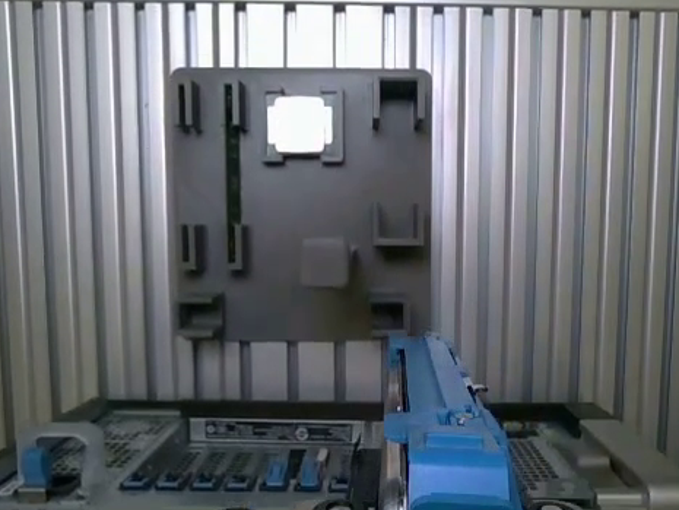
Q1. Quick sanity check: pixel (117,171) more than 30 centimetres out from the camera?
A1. yes

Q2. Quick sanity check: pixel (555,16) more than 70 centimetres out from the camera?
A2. no

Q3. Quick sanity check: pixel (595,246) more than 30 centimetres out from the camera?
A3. yes

